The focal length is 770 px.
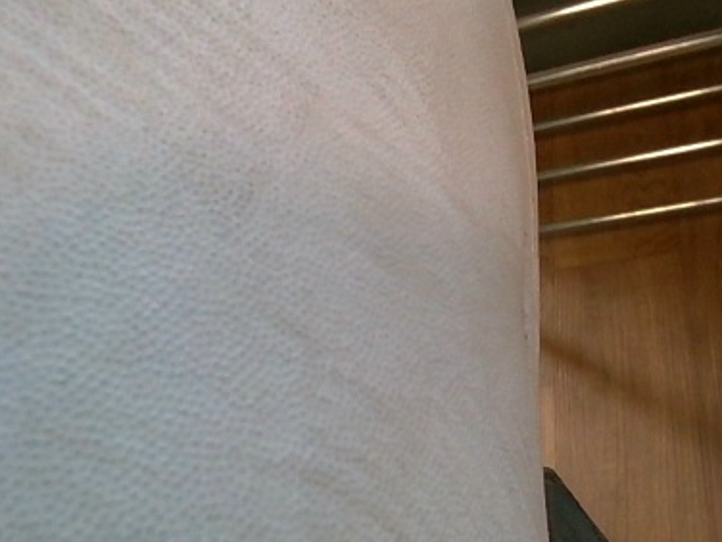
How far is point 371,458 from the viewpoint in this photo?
0.061 m

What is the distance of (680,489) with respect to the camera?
0.474 m

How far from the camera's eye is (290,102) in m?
0.067

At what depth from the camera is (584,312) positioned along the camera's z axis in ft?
1.844

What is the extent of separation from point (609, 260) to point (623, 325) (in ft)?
0.184

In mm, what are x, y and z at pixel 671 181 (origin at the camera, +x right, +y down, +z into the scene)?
(241, -70, 578)

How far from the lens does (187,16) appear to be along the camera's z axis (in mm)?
66

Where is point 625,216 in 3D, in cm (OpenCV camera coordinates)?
(20.2, -4.2, 57.1)

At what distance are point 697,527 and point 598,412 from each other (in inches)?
4.02

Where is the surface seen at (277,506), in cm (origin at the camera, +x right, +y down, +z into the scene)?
(-0.6, 1.8, 5.9)

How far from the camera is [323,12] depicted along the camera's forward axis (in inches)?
2.81

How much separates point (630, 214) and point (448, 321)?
0.542m

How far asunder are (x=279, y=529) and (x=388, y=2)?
51mm

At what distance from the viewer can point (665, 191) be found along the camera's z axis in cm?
57.7

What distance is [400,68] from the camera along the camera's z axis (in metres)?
0.075

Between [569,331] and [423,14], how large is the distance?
0.508 meters

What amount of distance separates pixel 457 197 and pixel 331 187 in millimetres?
14

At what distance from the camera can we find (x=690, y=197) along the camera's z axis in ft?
1.853
